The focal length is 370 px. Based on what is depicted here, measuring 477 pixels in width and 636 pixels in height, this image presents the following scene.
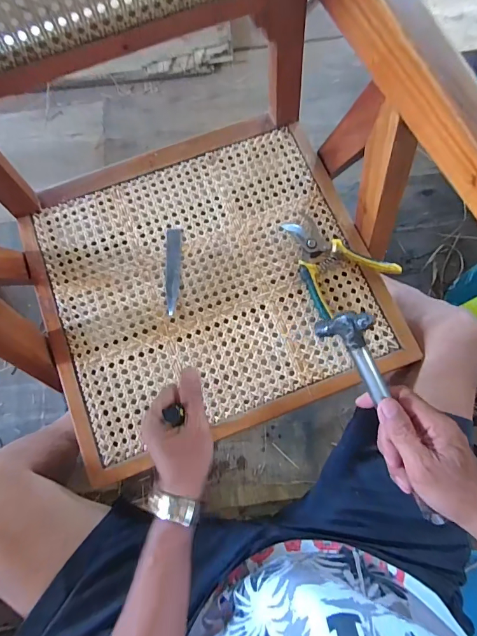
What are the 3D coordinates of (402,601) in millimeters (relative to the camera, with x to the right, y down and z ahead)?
(158, 272, 351)

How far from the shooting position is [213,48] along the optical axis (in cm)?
119.9

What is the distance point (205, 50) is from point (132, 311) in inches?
42.08

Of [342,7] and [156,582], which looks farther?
[342,7]

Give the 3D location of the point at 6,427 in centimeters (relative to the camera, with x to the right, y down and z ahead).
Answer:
(-63.3, 30.0, 99.9)

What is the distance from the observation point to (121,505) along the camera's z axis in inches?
20.10

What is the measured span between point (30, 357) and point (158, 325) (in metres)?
0.179

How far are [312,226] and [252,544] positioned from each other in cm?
46.8

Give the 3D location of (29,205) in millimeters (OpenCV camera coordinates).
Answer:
(-333, -180, 583)

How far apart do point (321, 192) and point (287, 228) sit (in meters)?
0.089

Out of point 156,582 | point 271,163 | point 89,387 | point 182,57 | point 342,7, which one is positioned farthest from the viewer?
point 182,57

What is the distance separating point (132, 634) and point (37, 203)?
1.919 ft

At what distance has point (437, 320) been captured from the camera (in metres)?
0.545

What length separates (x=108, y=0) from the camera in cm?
39.6

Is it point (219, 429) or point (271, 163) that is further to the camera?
point (271, 163)

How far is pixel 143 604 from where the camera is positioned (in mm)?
352

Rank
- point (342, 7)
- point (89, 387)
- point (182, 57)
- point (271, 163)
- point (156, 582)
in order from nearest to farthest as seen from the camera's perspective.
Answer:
point (156, 582)
point (342, 7)
point (89, 387)
point (271, 163)
point (182, 57)

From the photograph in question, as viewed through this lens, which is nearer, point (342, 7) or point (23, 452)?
point (342, 7)

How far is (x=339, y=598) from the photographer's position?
30.3 centimetres

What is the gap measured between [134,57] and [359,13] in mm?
1029

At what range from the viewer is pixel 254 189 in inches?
23.77

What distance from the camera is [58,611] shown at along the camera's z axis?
422 mm

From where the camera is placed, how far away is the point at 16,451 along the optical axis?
0.581 m
